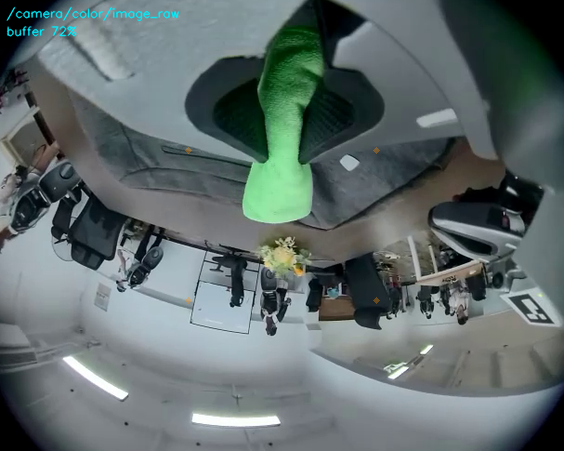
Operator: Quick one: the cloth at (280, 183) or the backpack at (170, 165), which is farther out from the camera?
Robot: the backpack
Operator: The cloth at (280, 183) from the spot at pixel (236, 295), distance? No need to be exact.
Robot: 8 ft
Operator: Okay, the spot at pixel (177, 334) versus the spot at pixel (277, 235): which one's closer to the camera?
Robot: the spot at pixel (277, 235)
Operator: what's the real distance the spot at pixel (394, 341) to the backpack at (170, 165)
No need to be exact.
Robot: 22 ft
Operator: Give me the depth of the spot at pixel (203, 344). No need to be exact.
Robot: 7 ft
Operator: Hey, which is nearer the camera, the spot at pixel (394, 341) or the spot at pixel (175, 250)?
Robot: the spot at pixel (175, 250)
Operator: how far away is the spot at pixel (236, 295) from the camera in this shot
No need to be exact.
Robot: 7 ft
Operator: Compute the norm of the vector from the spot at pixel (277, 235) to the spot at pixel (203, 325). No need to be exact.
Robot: 10 ft
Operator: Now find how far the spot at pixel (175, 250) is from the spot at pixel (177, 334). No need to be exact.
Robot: 6 ft
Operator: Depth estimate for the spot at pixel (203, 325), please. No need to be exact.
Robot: 7 ft
